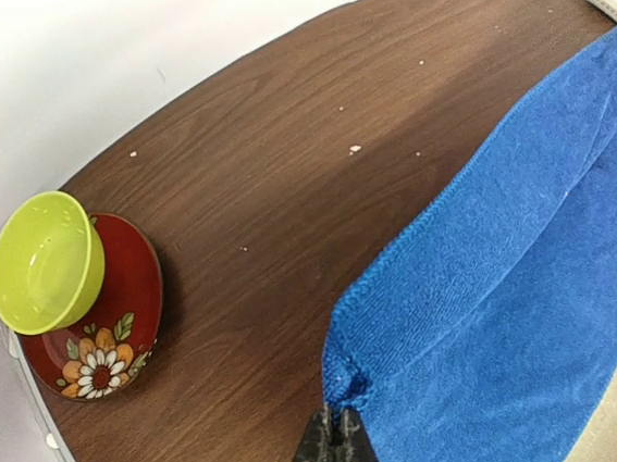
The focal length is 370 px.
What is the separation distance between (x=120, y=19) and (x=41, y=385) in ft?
1.07

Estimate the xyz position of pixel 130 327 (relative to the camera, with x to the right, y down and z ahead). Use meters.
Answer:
(-0.140, 0.075, 0.257)

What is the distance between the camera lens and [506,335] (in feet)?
0.77

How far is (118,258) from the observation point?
0.28 metres

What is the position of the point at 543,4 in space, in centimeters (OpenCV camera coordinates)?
(34.5, -34.2, 39.6)

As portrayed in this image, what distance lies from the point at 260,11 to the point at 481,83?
245mm

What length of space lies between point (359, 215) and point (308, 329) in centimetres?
9.7

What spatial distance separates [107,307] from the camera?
0.866ft

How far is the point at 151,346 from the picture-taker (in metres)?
0.24

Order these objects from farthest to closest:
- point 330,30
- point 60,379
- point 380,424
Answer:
point 330,30 > point 60,379 > point 380,424

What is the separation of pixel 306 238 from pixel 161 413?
0.18 metres

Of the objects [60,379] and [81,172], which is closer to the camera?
[60,379]

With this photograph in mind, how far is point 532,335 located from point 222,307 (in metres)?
0.24

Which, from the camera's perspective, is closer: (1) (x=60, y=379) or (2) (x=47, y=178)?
(1) (x=60, y=379)

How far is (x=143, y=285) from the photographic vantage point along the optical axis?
26.5cm

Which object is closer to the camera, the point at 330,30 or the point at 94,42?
the point at 94,42

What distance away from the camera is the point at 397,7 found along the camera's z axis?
0.39 m

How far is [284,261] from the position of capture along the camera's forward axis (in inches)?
10.89

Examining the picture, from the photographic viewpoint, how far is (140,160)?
0.33 meters

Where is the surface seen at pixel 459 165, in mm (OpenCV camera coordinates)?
(131, -58, 297)

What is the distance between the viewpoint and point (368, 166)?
0.993 feet

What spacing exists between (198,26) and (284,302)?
27.1cm

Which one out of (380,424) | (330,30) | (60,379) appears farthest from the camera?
(330,30)
